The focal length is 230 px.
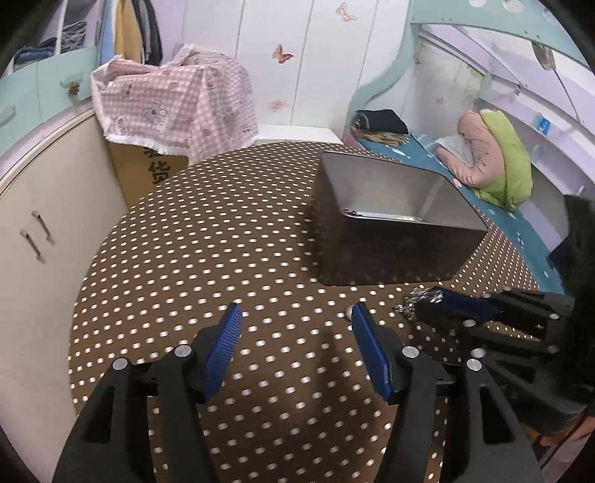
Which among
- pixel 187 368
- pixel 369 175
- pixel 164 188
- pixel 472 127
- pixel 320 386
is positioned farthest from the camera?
pixel 472 127

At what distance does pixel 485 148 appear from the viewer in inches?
36.96

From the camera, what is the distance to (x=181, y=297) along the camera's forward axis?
6.07 inches

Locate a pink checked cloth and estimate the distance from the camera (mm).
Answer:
(174, 100), 549 mm

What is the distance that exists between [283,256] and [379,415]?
0.473 ft

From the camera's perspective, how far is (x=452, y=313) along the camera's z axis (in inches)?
4.84

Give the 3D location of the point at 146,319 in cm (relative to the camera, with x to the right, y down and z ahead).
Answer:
(-11.1, 5.1, 13.6)

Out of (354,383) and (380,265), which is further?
(380,265)

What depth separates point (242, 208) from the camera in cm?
23.2

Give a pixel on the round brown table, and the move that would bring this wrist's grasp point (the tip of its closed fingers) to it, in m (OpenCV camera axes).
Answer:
(208, 238), offset (-0.082, -0.045, 0.067)

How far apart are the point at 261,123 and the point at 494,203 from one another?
1.624 m

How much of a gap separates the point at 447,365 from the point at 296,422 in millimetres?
92

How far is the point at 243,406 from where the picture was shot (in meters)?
0.111

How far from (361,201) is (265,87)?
4.562ft

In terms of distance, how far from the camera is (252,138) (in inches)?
45.45

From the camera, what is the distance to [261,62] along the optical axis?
41.65 inches

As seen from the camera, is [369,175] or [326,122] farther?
[326,122]

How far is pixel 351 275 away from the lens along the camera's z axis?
0.171m

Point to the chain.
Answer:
(414, 301)

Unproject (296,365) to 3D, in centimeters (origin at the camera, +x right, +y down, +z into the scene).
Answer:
(-0.2, 7.4, 13.4)
